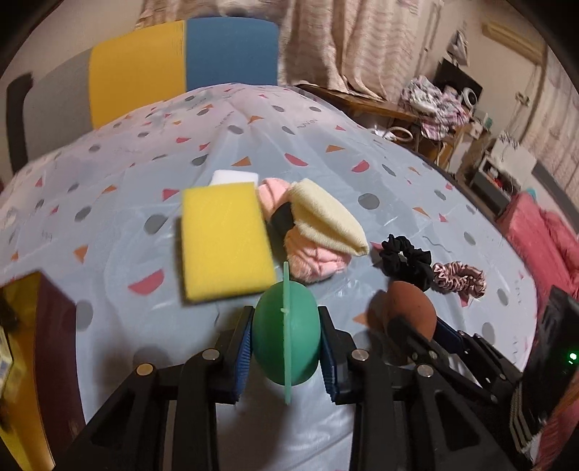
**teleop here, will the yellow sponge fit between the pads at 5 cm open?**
no

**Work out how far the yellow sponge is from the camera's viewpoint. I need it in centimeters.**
16.5 cm

